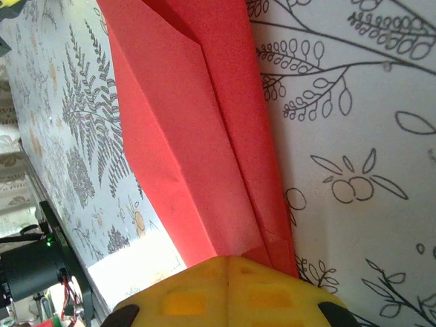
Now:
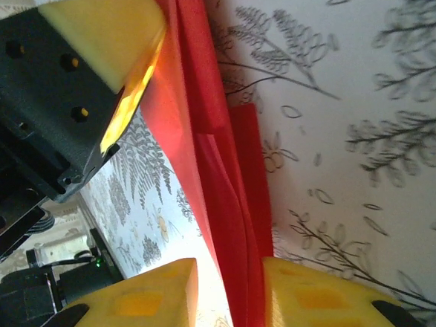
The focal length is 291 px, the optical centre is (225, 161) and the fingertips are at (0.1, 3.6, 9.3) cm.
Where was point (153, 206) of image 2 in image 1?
[128, 198]
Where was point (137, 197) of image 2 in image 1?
[106, 182]
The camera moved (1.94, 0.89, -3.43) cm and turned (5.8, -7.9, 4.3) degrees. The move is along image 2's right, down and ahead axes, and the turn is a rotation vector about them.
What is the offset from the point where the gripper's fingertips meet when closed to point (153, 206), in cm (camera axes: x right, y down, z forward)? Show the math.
Same point in image 1: (128, 198)
Lens distortion: small
Without the rotation = (128, 198) rotated by (-5.8, 7.9, -4.3) degrees = (174, 232)
Disparity in y = 232 - 206 = 26 px
Pixels from centre = 232 - 161 = 71 px
Depth = (focal length · move down - pixels from centre · move ahead) / disparity = (291 · 0.89 - 71 · (-3.43)) / 26 = (258.99 - (-243.53)) / 26 = 502.52 / 26 = 19.3 cm
Right of the camera = (x - centre x) · depth / focal length = (153 - 225) · 19.3 / 291 = -4.8 cm
Down from the camera = (y - centre y) · depth / focal length = (206 - 161) · 19.3 / 291 = 3.0 cm
From the fingertips = (right, down, depth) - fingertips = (-4.8, 3.0, 19.3) - (0.1, 3.6, 9.3) = (-4.9, -0.6, 10.0) cm
Between the fingers? no
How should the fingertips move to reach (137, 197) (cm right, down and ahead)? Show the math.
Same point in image 1: (106, 182)
Lens distortion: small
Without the rotation = (106, 182) rotated by (-5.8, 7.9, -4.3) degrees = (152, 218)
Disparity in y = 218 - 197 = 21 px
Pixels from centre = 218 - 161 = 57 px
Depth = (focal length · move down - pixels from centre · move ahead) / disparity = (291 · 0.89 - 57 · (-3.43)) / 21 = (258.99 - (-195.51)) / 21 = 454.5 / 21 = 21.6 cm
Right of the camera = (x - centre x) · depth / focal length = (137 - 225) · 21.6 / 291 = -6.5 cm
Down from the camera = (y - centre y) · depth / focal length = (197 - 161) · 21.6 / 291 = 2.7 cm
From the fingertips = (right, down, depth) - fingertips = (-6.5, 2.7, 21.6) - (0.1, 3.6, 9.3) = (-6.6, -0.9, 12.3) cm
Between the fingers? no
